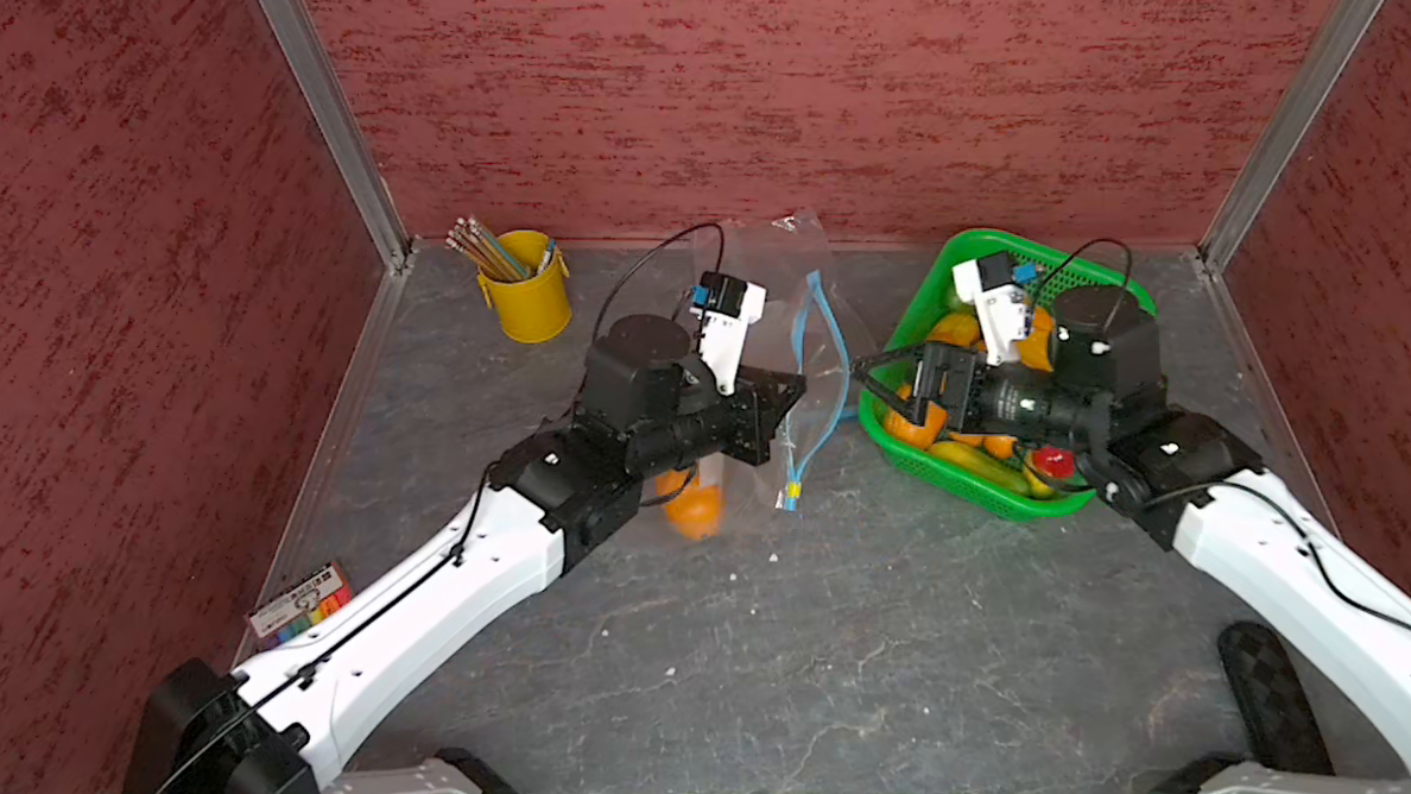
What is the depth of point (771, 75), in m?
1.037
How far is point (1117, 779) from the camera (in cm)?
80.2
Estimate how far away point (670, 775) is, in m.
0.802
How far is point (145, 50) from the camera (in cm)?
77.1
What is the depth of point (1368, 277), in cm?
96.3
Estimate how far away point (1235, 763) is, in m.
0.671
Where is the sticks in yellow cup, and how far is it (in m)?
(466, 234), 0.998 m
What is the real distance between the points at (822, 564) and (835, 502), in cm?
7.6
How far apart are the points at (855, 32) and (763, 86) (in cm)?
13.0
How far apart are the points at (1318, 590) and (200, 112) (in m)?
1.006
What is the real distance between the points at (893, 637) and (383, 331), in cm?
78.1
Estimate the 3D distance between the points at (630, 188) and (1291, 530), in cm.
89.5
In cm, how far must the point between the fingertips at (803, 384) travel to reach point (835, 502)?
26.9
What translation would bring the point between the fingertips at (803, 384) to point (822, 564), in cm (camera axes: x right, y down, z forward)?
2.8, 20.6, 17.5
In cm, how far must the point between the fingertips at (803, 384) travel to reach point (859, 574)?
28.1
